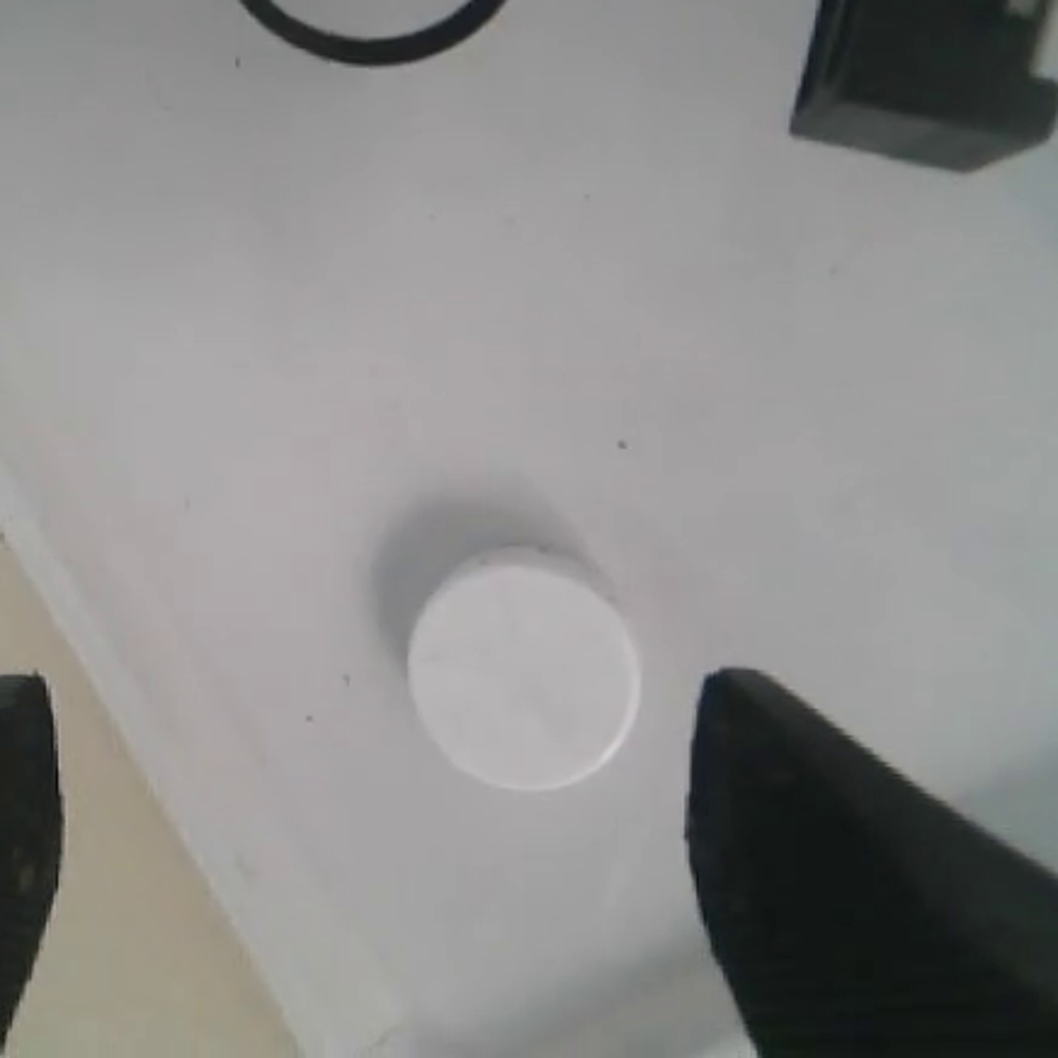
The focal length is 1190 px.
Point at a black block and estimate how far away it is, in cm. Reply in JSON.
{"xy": [928, 40], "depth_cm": 10.9}
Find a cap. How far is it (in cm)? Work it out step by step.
Location: (527, 668)
Endpoints: (446, 580), (601, 767)
Size in the image = sqrt((601 - 446)^2 + (767 - 580)^2) = 243 px
Physical size: about 4.2 cm
Distance from the camera = focal length * physical size / size in the image = 1190 * 4.2 / 243 = 20.6 cm
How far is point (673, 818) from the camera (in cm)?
21.8
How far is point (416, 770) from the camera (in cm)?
23.0
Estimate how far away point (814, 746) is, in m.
0.099
